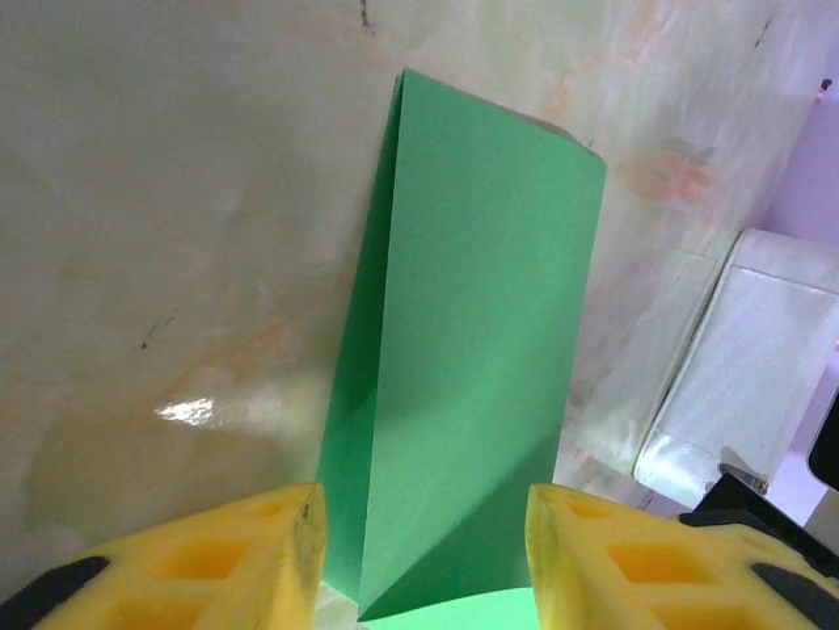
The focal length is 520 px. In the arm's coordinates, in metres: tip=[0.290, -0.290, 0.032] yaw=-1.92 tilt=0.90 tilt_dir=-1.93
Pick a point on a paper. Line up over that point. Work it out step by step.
Paper: at (459, 369)
Spot straight below the gripper: (399, 459)
Offset right in the picture ≈ 0.020 m
Offset up in the picture ≈ 0.010 m
Picture right, in the arm's axes = (cos(yaw), sin(yaw)) = (cos(-1.92), sin(-1.92)) = (-0.342, -0.940)
Picture up, in the arm's axes = (-sin(yaw), cos(yaw)) = (0.940, -0.342)
Move = offset right × picture right + offset up × picture up = 0.020 × (-0.342, -0.940) + 0.010 × (0.940, -0.342) = (0.003, -0.022) m
New position = tip + move = (0.290, -0.290) + (0.003, -0.022) = (0.293, -0.312) m
Length of the move = √(0.003² + (-0.022)²) = 0.022 m
Lined up before moving (within 0.02 m)? 0.022 ≥ 0.02, so no
